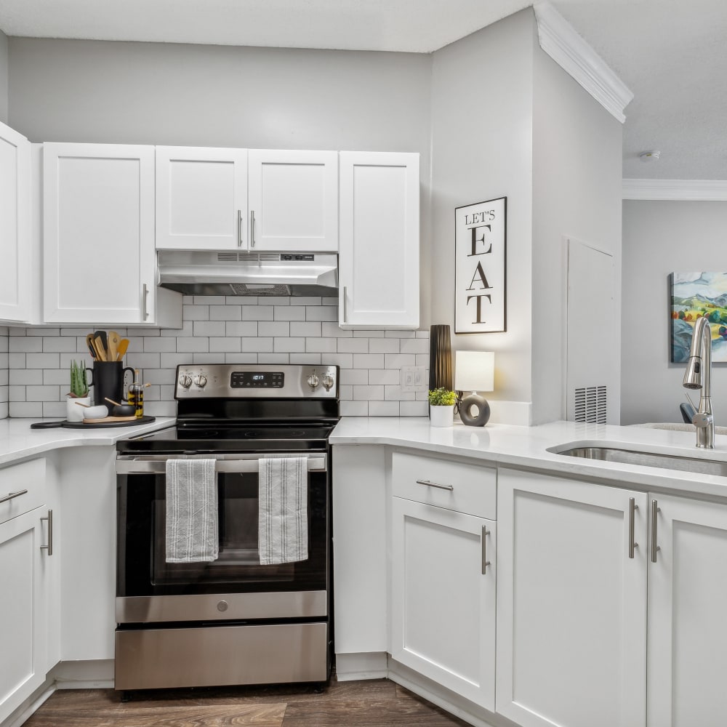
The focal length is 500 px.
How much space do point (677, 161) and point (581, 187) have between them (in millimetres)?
2093

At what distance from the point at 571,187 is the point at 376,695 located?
2386mm

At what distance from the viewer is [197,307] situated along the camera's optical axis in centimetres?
248

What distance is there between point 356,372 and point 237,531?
3.28ft

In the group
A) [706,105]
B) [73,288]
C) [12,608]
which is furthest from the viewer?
[706,105]

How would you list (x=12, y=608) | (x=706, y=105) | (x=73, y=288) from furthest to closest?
1. (x=706, y=105)
2. (x=73, y=288)
3. (x=12, y=608)

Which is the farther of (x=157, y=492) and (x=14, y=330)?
(x=14, y=330)

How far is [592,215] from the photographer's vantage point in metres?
2.65

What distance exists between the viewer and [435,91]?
2.51 m

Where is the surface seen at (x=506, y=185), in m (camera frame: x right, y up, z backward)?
(0.64, 0.80, -2.25)

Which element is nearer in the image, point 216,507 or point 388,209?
point 216,507

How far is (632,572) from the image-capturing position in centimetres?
129

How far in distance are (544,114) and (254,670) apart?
2.57m

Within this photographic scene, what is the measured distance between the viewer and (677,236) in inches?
176

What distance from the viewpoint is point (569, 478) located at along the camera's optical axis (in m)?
1.41

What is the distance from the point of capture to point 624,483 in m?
1.31

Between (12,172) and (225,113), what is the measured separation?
97cm

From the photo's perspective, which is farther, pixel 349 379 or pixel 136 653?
pixel 349 379

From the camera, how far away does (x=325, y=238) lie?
221 cm

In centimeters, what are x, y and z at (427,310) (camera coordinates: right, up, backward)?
(32, 27, -255)

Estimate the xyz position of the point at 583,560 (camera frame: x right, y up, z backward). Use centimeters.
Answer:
(60, -54, -138)

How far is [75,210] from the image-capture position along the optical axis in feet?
7.07

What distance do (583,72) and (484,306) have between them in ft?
4.36
